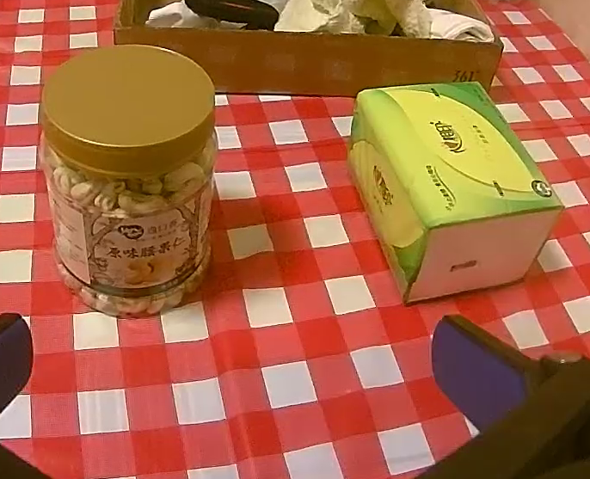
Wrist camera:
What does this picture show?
A clear jar of cashews with a gold lid and a green and yellow tissue pack sit on a red and white checked tablecloth, with a shallow box of items behind them and dark gripper jaws at the lower edges.
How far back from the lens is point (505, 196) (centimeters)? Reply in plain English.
Close to 37.8 cm.
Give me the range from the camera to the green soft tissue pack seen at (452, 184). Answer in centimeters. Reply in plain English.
The depth is 37.9 cm.
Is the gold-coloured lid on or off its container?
The gold-coloured lid is on, so the container is shut.
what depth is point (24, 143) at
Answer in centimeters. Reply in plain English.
Somewhere near 48.0 cm.
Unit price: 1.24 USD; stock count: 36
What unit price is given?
The unit price given is 1.24 USD.
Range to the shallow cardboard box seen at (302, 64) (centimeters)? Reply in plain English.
That's 53.1 cm.
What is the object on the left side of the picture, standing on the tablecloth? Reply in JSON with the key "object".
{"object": "jar of cashew nuts"}
